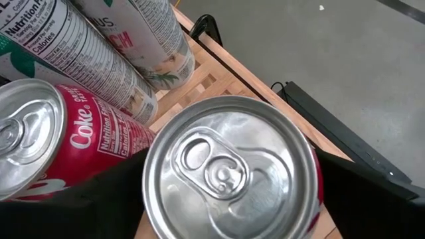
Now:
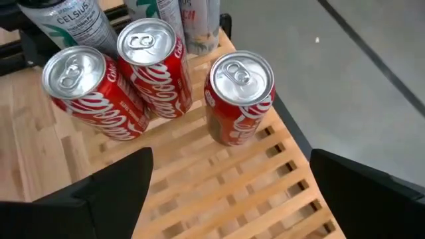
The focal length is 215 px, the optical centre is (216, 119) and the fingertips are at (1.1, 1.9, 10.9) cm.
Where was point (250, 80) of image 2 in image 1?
[249, 178]
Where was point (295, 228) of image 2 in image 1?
out of view
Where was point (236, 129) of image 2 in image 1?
out of view
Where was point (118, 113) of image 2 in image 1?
out of view
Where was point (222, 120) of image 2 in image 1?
out of view
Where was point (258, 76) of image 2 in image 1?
[269, 158]
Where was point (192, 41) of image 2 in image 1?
[151, 75]
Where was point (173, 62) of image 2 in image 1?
[72, 162]
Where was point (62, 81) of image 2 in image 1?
out of view
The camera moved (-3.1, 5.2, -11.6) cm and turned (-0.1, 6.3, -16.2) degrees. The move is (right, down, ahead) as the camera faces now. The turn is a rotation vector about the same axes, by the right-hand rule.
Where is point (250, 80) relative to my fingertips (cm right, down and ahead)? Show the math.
In image 1: (249, 178)
Lens distortion: small
With the camera's turn undone = (249, 178) rotated by (0.1, -6.3, 16.2) degrees = (208, 181)
Shift in y = 181 - 80 = 101 px
Pixels from centre = 181 - 119 = 62 px
Depth = (focal length × move down - pixels from centre × move ahead) / shift = (215 × 5.2 - 62 × (-11.6)) / 101 = (1118 - (-719.2)) / 101 = 1837.2 / 101 = 18.2 cm
Right of the camera = (x - centre x) × depth / focal length = (250 - 216) × 18.2 / 215 = 2.9 cm
Down from the camera = (y - centre y) × depth / focal length = (80 - 119) × 18.2 / 215 = -3.3 cm
From the fingertips = (right, down, depth) - fingertips = (2.9, -3.3, 18.2) - (1.1, 1.9, 10.9) = (1.8, -5.2, 7.3) cm
Between the fingers? no
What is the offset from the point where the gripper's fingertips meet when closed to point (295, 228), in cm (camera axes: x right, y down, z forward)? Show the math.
In image 1: out of view, so can't triangulate
Estimated depth ≈ 25.6 cm
Right of the camera = (x - centre x) × depth / focal length = (295 - 216) × 25.6 / 215 = 9.4 cm
Down from the camera = (y - centre y) × depth / focal length = (228 - 119) × 25.6 / 215 = 13.0 cm
From the fingertips = (right, down, depth) - fingertips = (9.4, 13.0, 25.6) - (1.1, 1.9, 10.9) = (8.3, 11.1, 14.7) cm
Between the fingers? no
